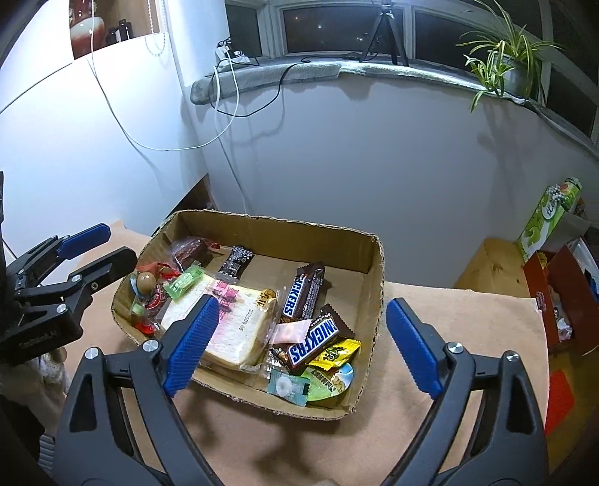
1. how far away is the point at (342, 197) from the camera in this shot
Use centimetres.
Approx. 65.4 centimetres
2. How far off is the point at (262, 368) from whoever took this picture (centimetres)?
Approx. 18.4 centimetres
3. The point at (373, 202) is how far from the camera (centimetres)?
Approx. 63.2 centimetres
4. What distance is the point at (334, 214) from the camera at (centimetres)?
Approx. 70.8 centimetres
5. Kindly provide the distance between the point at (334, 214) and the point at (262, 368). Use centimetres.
Approx. 57.4 centimetres
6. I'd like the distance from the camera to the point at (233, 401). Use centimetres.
Approx. 17.3 centimetres
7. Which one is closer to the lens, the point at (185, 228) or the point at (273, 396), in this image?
The point at (273, 396)
